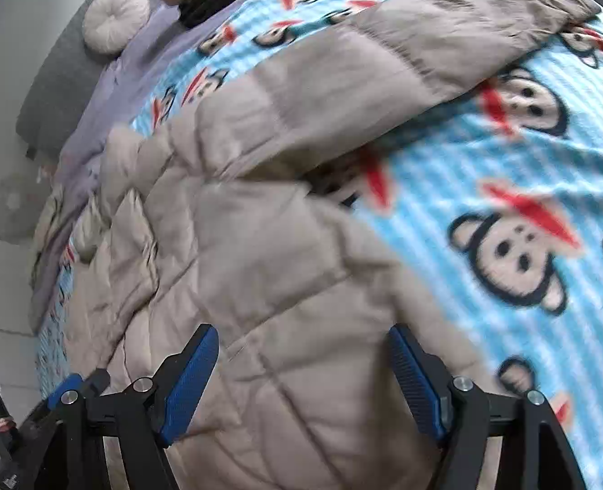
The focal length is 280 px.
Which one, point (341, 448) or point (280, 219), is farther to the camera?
point (280, 219)

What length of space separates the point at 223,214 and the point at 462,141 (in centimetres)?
16.6

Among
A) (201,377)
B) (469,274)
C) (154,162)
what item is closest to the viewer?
(201,377)

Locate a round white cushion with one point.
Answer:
(116, 17)

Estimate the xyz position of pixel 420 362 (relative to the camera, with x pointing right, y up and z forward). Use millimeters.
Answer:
(42, -41, 86)

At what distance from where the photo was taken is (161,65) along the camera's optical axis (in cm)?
46.7

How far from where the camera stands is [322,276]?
14.5 cm

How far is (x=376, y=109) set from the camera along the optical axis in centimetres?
15.3

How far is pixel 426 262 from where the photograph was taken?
0.140m

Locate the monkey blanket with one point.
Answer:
[535,200]

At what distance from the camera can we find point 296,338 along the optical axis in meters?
0.145

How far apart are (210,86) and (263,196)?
0.235 metres

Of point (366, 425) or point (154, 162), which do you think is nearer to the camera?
point (366, 425)

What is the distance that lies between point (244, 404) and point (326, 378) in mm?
61

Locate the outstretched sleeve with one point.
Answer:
(399, 55)

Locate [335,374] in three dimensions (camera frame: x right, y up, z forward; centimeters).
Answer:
(1.7, -6.6, 13.2)

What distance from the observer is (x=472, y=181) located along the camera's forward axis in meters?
0.138

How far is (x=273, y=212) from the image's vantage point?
16.9cm

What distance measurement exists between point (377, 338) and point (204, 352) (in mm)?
79

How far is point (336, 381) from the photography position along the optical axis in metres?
0.131
